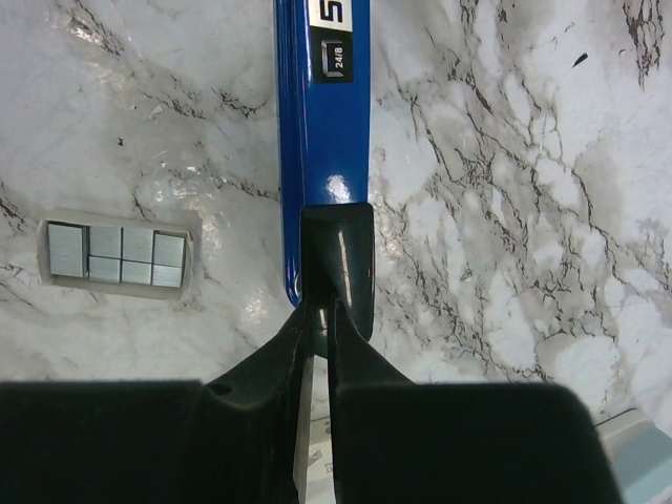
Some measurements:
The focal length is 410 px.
| estimated depth of the spot at [330, 19] | 4.3 inches |
| estimated depth of the spot at [232, 30] | 6.0 inches |
| estimated depth of the spot at [613, 98] | 7.4 inches |
| estimated depth of the spot at [188, 97] | 6.3 inches |
| estimated depth of the spot at [649, 128] | 7.8 inches |
| estimated depth of the spot at [15, 154] | 6.2 inches |
| the spot at [357, 36] camera range | 4.4 inches |
